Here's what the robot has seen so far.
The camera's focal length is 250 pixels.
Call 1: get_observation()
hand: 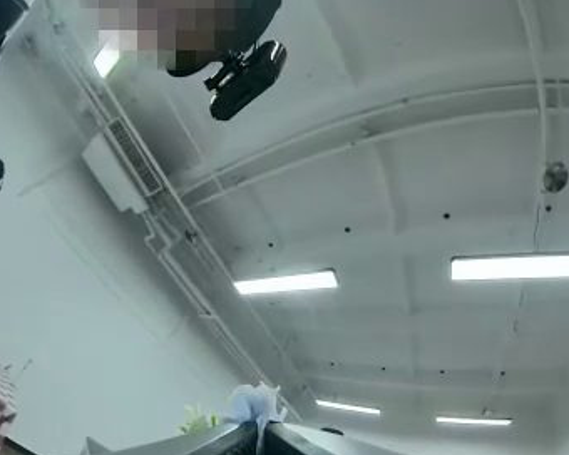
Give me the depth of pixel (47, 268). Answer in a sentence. The distance between the lens and pixel (47, 268) is 218 cm.
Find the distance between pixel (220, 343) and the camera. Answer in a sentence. Looking through the camera, pixel (220, 343) is about 402 cm away.
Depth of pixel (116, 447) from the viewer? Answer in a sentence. Pixel (116, 447) is at a depth of 203 cm.
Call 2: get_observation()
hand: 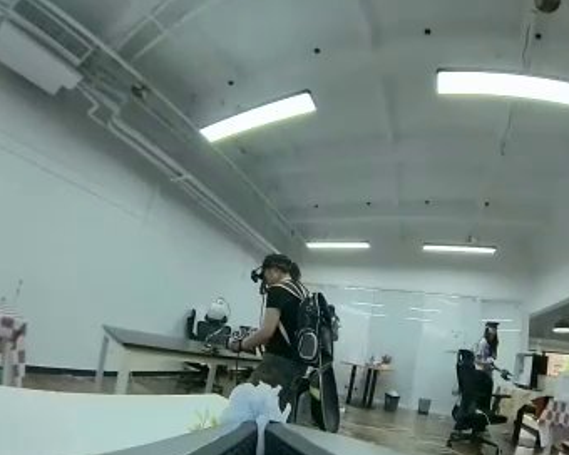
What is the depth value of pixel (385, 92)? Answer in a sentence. Pixel (385, 92) appears at a camera distance of 288 cm.
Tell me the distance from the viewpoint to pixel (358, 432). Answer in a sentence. In this image, the depth of pixel (358, 432) is roughly 234 cm.
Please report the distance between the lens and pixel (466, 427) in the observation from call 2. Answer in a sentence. Measured from the camera, pixel (466, 427) in the observation from call 2 is 210 cm away.
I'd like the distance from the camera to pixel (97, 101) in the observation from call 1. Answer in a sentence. In camera coordinates, pixel (97, 101) in the observation from call 1 has a depth of 246 cm.
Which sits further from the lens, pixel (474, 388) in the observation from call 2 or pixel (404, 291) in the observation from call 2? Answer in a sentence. Seen from the camera, of pixel (404, 291) in the observation from call 2 and pixel (474, 388) in the observation from call 2 the further one is pixel (404, 291) in the observation from call 2.
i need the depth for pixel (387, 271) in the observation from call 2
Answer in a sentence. The distance from the camera to pixel (387, 271) in the observation from call 2 is 535 cm.
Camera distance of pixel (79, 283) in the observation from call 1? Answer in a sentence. The estimated depth of pixel (79, 283) in the observation from call 1 from the camera is 245 cm.
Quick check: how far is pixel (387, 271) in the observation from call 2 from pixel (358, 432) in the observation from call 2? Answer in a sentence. From pixel (387, 271) in the observation from call 2 to pixel (358, 432) in the observation from call 2 it is 360 cm.
